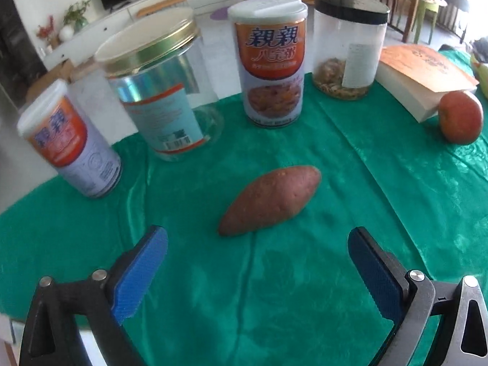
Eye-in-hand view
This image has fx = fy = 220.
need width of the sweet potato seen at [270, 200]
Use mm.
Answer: About 37 millimetres.
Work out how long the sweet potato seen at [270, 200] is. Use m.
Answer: About 0.084 metres.
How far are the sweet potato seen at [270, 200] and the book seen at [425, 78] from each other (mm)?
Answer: About 260 millimetres.
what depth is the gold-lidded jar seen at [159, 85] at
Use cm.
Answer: About 14.6 centimetres.
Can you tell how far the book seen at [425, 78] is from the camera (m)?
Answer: About 0.212 metres.
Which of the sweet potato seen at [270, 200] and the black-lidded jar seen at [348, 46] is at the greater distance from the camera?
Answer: The black-lidded jar.
